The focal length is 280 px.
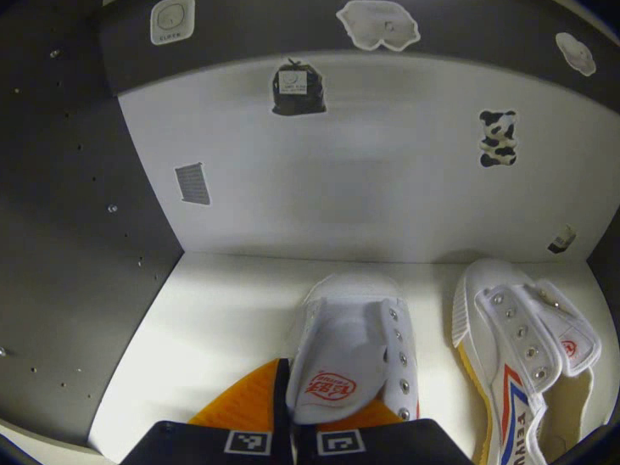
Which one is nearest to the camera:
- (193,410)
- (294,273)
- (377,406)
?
(377,406)

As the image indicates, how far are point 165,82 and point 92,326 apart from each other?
0.734 feet

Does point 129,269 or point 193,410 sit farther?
point 129,269

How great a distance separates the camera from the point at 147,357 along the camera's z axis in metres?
0.192

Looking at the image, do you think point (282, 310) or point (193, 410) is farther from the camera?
point (282, 310)

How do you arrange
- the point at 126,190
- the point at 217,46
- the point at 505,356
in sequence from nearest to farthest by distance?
the point at 505,356, the point at 217,46, the point at 126,190

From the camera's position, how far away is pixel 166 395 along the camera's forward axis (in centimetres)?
16.4

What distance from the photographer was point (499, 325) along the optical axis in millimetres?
133

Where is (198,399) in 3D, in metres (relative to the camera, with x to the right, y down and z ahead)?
(-0.087, 0.152, 0.164)

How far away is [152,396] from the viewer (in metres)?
0.161

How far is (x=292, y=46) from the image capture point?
133 mm

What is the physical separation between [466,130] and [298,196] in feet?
0.475

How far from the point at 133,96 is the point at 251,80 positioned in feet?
0.351

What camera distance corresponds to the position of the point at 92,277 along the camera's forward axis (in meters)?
0.156

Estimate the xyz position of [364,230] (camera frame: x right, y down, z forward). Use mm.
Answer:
(48, -2, 237)

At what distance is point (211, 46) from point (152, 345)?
0.286 m

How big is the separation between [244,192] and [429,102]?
167 millimetres

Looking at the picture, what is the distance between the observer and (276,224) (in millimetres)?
248

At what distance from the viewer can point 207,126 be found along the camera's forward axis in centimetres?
18.3

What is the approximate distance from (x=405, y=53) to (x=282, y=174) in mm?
137

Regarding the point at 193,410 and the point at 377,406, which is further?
the point at 193,410

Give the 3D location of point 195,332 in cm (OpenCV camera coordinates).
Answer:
(-10.4, 10.5, 21.9)

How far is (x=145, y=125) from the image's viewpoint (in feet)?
0.597
